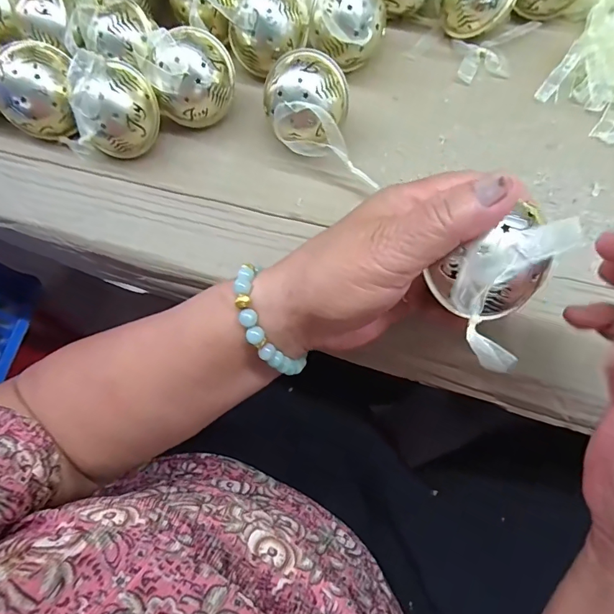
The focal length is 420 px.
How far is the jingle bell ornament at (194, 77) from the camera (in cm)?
30.6
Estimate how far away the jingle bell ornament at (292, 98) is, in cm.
29.5
